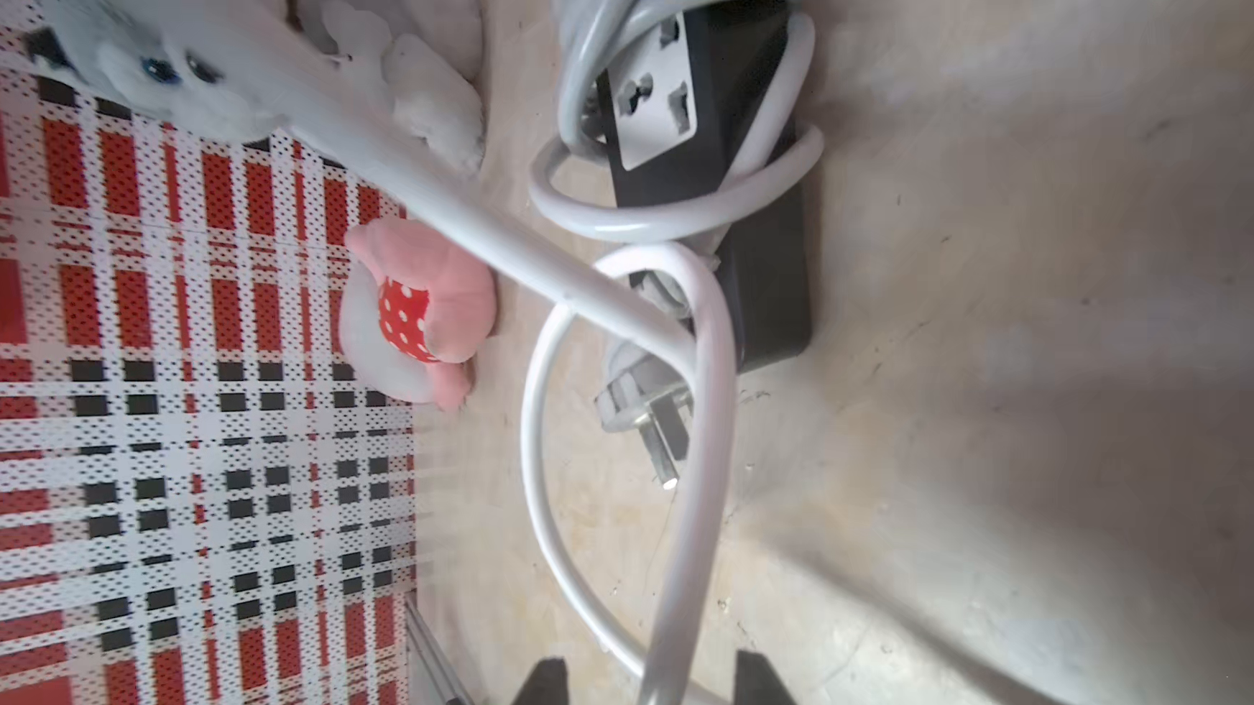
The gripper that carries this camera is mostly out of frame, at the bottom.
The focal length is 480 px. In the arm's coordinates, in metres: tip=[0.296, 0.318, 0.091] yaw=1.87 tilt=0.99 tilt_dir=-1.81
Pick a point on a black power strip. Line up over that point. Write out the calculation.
Black power strip: at (734, 32)
Going straight down, the gripper lands at: (865, 604)
Gap right in the image ~ -0.008 m
Gap up in the image ~ 0.140 m
Image right, in the arm's axes = (cos(yaw), sin(yaw)) = (cos(1.87), sin(1.87)) = (-0.295, 0.956)
Image up, in the arm's axes = (-sin(yaw), cos(yaw)) = (-0.956, -0.295)
Move = gap right * image right + gap up * image up = -0.008 * (-0.295, 0.956) + 0.140 * (-0.956, -0.295) = (-0.131, -0.049) m
New position = tip + move = (0.296, 0.318) + (-0.131, -0.049) = (0.165, 0.269) m
Distance to move = sqrt((-0.131)**2 + (-0.049)**2) = 0.140 m
Lined up already (within 0.02 m)? 0.140 >= 0.02, so no
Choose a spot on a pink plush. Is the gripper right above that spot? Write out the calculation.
Pink plush: at (408, 257)
Going straight down, the gripper lands at: (865, 604)
Gap right in the image ~ -0.266 m
Gap up in the image ~ 0.144 m
Image right, in the arm's axes = (cos(yaw), sin(yaw)) = (cos(1.87), sin(1.87)) = (-0.295, 0.956)
Image up, in the arm's axes = (-sin(yaw), cos(yaw)) = (-0.956, -0.295)
Move = gap right * image right + gap up * image up = -0.266 * (-0.295, 0.956) + 0.144 * (-0.956, -0.295) = (-0.059, -0.297) m
New position = tip + move = (0.296, 0.318) + (-0.059, -0.297) = (0.237, 0.021) m
Distance to move = sqrt((-0.059)**2 + (-0.297)**2) = 0.303 m
Lined up (within 0.02 m)? 0.303 >= 0.02, so no
